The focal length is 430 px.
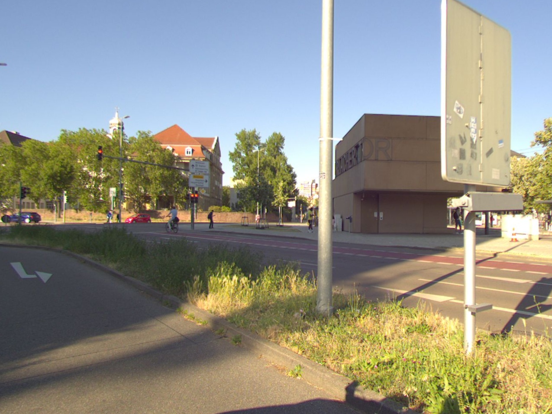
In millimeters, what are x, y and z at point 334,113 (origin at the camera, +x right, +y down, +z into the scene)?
(801, -1237, 5832)

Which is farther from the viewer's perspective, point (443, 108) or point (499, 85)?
point (499, 85)

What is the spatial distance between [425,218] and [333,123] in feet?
88.3

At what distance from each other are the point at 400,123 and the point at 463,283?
1918cm

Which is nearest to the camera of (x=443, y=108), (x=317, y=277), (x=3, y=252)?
(x=443, y=108)

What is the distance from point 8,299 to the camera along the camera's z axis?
26.4 ft

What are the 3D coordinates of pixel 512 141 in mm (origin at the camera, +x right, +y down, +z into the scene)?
(2432, -654, 4235)

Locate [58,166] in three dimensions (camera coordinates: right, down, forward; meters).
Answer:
(-36.75, -6.70, 76.93)

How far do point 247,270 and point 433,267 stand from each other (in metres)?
5.81

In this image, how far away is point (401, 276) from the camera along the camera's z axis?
412 inches

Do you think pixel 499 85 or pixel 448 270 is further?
pixel 448 270

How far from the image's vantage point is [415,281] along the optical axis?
9832mm

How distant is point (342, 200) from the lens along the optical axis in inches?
1379

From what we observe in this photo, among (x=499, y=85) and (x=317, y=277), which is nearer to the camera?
(x=499, y=85)

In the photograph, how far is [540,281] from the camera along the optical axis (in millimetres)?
9372

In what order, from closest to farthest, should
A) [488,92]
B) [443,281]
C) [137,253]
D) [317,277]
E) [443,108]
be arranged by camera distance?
[443,108] → [488,92] → [443,281] → [317,277] → [137,253]

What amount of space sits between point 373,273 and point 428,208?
21.5m

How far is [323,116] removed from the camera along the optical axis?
5.80m

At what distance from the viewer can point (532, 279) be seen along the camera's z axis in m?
9.67

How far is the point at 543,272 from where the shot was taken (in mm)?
10687

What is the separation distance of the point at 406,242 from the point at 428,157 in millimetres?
6258

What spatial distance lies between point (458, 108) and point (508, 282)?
23.3 feet

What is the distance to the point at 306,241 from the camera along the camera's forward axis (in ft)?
82.7
